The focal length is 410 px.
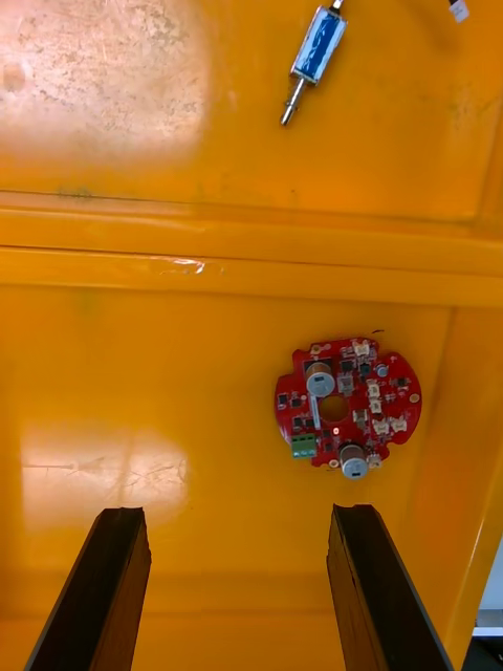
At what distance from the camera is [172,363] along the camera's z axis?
10.05 inches

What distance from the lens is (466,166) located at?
9.03 inches

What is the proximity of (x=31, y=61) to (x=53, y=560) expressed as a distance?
31.9 cm

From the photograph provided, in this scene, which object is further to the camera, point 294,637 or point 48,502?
point 294,637

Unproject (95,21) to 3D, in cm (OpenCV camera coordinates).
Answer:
(-7.1, -14.8, 19.9)

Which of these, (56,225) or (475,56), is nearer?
(56,225)

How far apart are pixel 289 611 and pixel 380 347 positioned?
227mm

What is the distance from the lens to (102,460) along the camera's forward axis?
0.899 feet

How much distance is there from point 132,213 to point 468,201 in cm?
19.0

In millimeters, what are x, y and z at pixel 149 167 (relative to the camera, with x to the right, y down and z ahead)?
(-49, -85, 220)

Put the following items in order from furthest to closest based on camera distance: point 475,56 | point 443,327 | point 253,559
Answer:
point 253,559 > point 443,327 > point 475,56

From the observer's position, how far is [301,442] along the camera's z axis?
0.862 ft

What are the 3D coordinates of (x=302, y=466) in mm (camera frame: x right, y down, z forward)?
(42, 97, 284)

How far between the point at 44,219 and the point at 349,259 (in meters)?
0.126

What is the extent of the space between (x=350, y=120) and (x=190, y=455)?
22.5 cm

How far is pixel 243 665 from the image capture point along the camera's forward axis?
0.295 m

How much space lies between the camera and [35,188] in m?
0.221

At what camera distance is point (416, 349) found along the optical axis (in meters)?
0.261

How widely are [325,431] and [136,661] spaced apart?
21.7 centimetres

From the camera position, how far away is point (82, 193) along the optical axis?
223 mm

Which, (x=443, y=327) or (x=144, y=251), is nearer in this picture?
(x=144, y=251)

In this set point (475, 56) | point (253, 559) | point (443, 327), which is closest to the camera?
point (475, 56)

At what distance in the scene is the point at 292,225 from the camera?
0.171m
